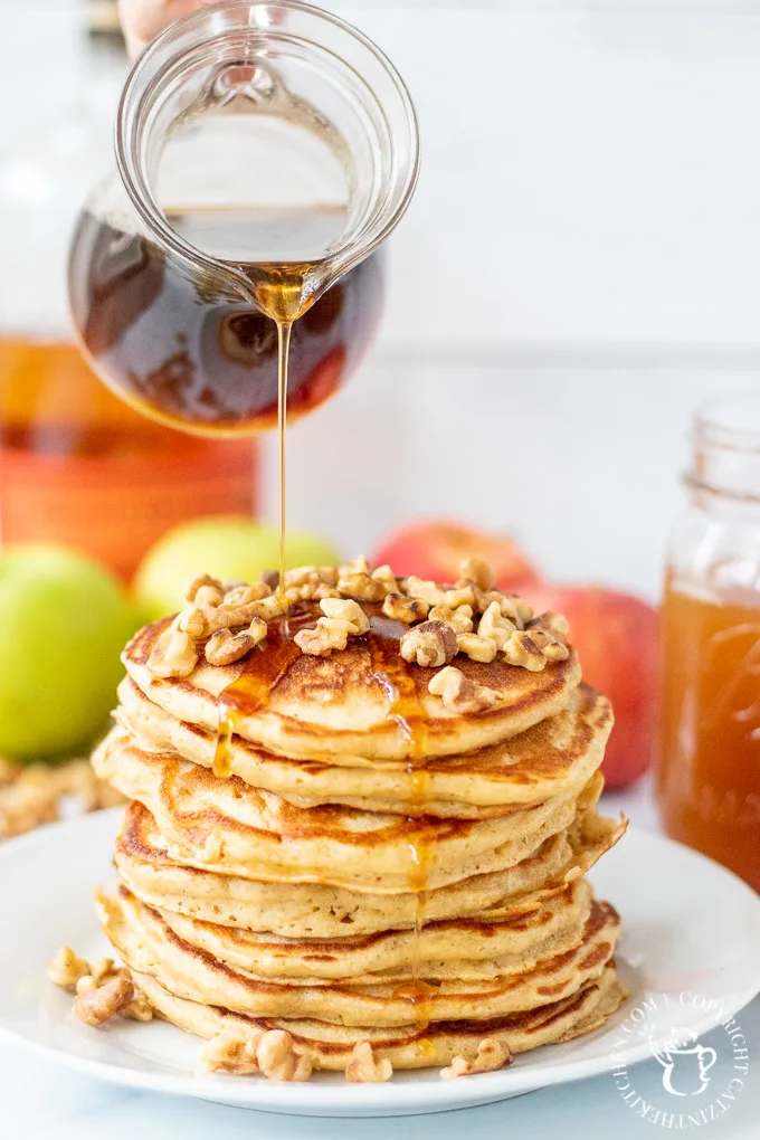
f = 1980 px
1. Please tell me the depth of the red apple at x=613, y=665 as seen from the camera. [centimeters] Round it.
59 centimetres
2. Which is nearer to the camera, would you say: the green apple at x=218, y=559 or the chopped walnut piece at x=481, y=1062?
the chopped walnut piece
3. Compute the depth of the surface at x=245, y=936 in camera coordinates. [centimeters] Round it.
41 centimetres
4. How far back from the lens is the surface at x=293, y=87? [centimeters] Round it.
49 centimetres
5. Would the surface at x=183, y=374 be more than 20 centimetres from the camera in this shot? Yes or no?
yes
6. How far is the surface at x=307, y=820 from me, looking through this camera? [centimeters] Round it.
40 centimetres
